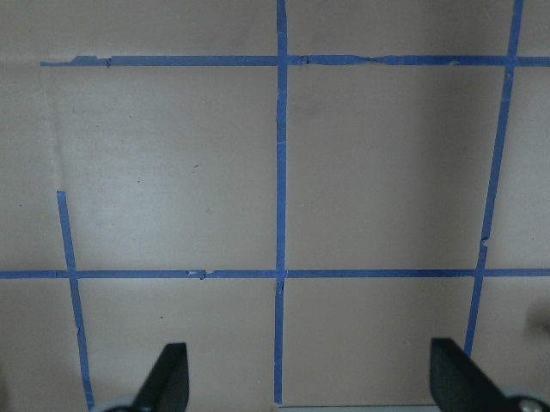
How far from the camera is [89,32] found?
402mm

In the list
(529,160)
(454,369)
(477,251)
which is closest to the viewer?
(454,369)

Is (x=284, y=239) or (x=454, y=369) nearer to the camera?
(x=454, y=369)

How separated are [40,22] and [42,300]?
312mm

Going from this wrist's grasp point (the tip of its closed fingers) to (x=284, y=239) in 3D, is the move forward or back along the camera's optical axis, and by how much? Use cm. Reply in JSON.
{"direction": "forward", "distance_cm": 30.2}

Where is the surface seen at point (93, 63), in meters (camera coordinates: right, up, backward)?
(-0.188, 0.148, -0.410)

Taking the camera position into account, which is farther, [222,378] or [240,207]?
[222,378]

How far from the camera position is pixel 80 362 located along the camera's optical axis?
0.502m

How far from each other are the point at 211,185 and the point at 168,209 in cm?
5.8

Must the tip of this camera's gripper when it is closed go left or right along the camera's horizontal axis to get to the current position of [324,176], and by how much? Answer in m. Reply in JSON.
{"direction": "right", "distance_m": 0.042}

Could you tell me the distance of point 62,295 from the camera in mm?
475

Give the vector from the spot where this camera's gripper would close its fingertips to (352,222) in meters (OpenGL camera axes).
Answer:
(0.076, 0.040, -0.298)

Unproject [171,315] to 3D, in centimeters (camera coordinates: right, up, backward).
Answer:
(-12.7, -13.2, -48.6)

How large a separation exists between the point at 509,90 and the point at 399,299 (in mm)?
263

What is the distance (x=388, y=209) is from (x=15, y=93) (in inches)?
16.64

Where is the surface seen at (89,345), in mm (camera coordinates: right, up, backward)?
(-232, -172, -495)

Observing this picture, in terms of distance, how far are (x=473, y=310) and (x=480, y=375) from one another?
0.425 m

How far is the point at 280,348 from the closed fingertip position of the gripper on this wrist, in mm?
361

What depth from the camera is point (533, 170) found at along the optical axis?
1.462 ft

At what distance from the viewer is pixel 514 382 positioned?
1.710 ft

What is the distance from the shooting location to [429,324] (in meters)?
0.496

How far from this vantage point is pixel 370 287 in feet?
1.577

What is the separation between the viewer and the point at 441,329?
19.61 inches

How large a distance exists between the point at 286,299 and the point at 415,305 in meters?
0.158

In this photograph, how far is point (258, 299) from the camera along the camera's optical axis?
48.3 centimetres

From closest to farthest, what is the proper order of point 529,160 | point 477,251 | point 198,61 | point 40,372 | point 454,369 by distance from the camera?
point 454,369 → point 198,61 → point 529,160 → point 477,251 → point 40,372
